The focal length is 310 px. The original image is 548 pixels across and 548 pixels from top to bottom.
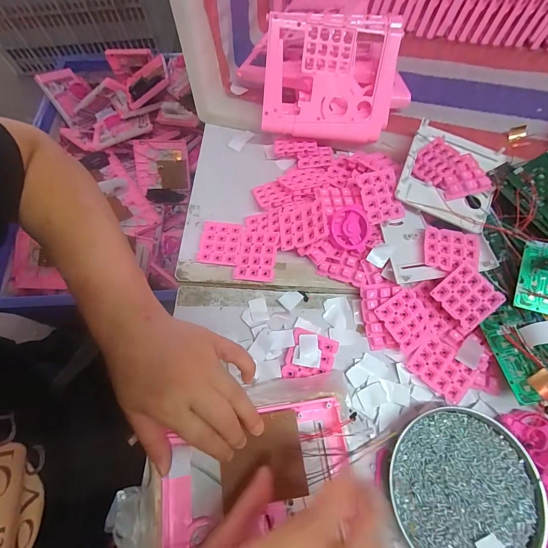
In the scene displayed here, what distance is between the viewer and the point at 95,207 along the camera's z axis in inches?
12.02

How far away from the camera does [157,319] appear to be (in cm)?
26.9

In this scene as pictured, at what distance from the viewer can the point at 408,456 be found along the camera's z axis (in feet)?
0.99

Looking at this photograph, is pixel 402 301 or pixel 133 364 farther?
pixel 402 301

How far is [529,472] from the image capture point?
28.6 cm

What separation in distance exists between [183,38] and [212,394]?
444 millimetres

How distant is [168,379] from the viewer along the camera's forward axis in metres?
0.23

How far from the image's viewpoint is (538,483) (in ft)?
0.92

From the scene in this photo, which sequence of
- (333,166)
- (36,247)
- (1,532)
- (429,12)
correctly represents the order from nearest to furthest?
(1,532) → (333,166) → (429,12) → (36,247)

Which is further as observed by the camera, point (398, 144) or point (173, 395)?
point (398, 144)

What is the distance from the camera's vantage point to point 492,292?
0.33m

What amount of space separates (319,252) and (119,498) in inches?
12.08

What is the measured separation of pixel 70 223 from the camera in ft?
0.94

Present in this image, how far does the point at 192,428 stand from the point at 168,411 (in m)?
0.02

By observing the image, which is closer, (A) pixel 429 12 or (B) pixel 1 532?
(B) pixel 1 532

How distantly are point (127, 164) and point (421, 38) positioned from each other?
2.585 ft

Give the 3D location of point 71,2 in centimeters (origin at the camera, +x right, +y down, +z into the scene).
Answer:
(-88.4, -118.1, 133.9)

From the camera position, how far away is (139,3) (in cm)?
133.6

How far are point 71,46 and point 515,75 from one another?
71.99 inches

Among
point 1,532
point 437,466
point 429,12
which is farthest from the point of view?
point 429,12

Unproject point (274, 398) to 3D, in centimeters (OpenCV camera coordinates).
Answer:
(0.0, 12.1, 29.9)

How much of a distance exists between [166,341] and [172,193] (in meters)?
0.68

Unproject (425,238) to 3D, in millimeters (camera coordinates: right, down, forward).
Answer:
(173, -40, 353)
